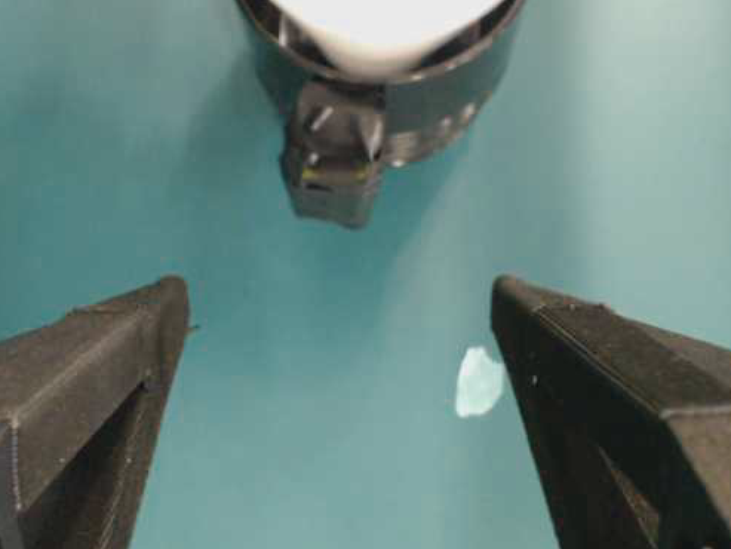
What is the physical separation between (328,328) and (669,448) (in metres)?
0.168

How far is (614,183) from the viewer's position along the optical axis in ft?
0.877

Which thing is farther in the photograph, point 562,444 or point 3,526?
point 562,444

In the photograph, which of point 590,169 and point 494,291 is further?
point 590,169

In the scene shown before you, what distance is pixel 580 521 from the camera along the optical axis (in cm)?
12.9

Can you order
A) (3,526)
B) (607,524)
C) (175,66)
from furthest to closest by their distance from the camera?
(175,66) → (607,524) → (3,526)

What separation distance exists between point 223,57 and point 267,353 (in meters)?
0.090

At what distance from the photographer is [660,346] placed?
0.393 feet

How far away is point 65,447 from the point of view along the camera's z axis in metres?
0.108

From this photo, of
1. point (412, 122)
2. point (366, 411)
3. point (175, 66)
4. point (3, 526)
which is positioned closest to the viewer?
point (3, 526)

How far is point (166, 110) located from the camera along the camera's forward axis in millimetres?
275

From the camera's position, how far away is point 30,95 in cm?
27.6

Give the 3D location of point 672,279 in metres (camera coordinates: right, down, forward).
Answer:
(0.084, 0.001, 0.260)

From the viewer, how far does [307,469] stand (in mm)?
250

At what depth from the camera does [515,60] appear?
0.909ft

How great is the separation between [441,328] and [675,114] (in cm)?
9.3

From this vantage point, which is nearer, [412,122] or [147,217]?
[412,122]

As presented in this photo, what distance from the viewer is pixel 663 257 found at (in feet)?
0.859

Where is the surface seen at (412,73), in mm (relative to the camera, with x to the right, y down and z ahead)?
(10, -44, 204)

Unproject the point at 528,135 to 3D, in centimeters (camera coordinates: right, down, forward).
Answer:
(4.7, -4.0, 27.1)

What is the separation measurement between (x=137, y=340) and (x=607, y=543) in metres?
0.070

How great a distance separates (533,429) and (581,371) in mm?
27

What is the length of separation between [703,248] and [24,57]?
20.5cm
